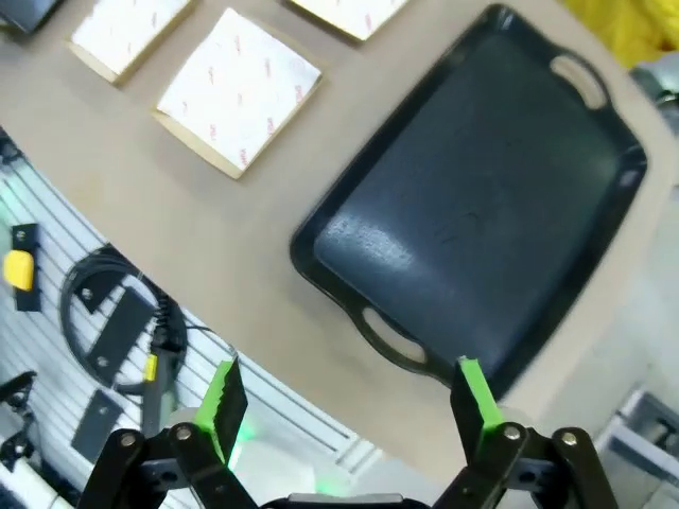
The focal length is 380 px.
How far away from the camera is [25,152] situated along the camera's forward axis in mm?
359

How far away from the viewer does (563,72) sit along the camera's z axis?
0.377 meters

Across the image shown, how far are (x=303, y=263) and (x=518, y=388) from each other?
293mm

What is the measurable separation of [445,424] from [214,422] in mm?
375

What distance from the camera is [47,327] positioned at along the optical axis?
20.18 inches

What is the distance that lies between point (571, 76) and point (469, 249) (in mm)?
266

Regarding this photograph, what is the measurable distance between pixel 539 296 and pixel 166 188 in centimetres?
43.0

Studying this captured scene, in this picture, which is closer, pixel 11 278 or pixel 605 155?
pixel 605 155

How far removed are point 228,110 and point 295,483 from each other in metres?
0.493

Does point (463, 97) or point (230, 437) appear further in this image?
point (463, 97)

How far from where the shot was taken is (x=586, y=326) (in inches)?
16.14

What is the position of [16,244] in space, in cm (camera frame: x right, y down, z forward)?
(-55.1, -3.2, 48.6)

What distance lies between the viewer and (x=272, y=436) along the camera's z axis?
540 millimetres

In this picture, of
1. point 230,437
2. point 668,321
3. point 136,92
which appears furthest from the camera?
point 668,321

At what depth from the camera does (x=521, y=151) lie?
15.16 inches

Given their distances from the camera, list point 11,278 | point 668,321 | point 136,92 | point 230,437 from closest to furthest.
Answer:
point 230,437 < point 136,92 < point 11,278 < point 668,321

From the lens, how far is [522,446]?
8.2 cm

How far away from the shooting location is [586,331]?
16.16 inches

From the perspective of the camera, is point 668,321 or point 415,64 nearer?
point 415,64

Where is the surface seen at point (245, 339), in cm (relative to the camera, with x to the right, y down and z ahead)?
(-10.0, 8.0, 39.0)

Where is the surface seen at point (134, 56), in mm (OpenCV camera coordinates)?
(-230, -231, 341)

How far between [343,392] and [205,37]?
0.426m

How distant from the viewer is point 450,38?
0.375 meters
